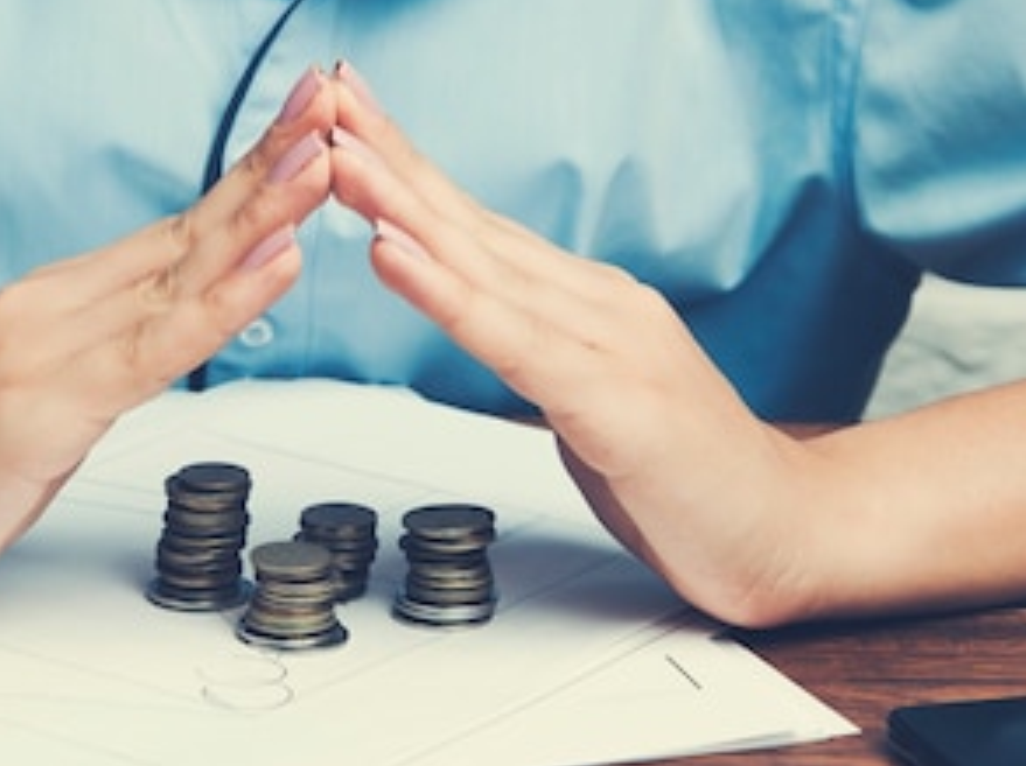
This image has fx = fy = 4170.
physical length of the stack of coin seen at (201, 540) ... 0.05 m.
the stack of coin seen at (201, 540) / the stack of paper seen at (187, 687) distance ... 0.08 m.
